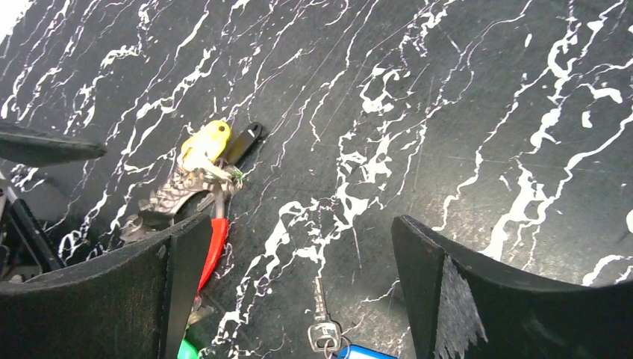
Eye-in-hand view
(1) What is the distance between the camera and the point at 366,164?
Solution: Roughly 25.3 cm from the viewpoint.
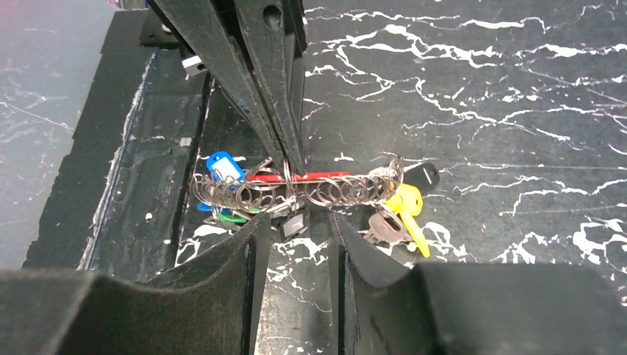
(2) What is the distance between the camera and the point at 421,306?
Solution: Roughly 4.0 cm from the viewpoint.
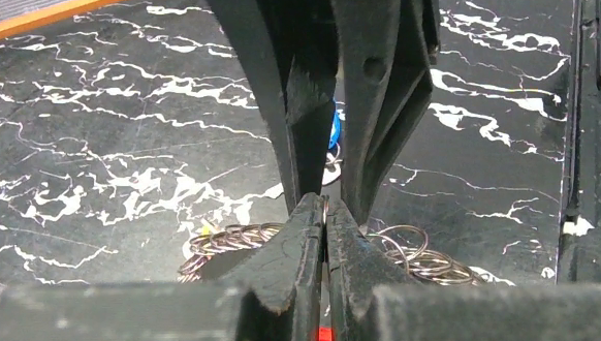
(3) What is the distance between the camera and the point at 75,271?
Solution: Roughly 29.2 cm from the viewpoint.
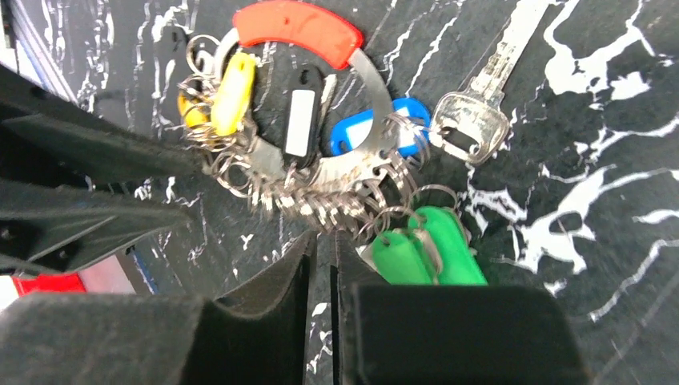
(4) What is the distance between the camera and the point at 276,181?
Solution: Roughly 18.3 cm from the viewpoint.
